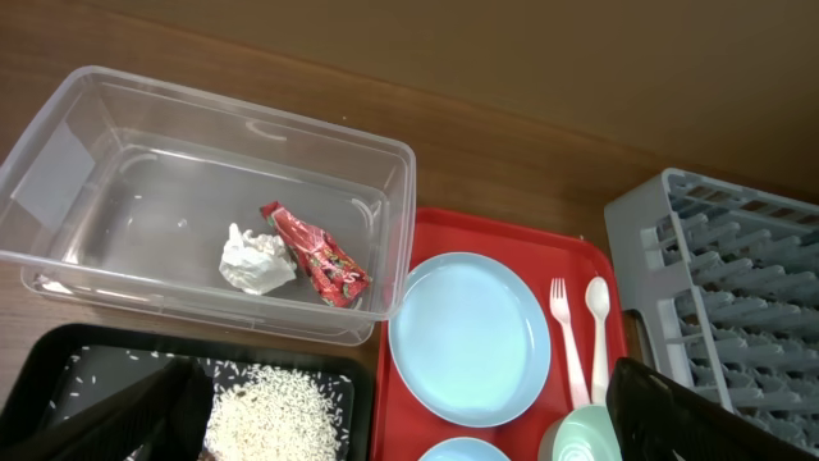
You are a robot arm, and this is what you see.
Prompt: To push the white tissue off the farther of the photo's left and right edges, which side of it do I poke, right or left?
Response: left

Prompt: Which half of the photo could be discarded by mistake without losing the white tissue, right or left?
Response: right

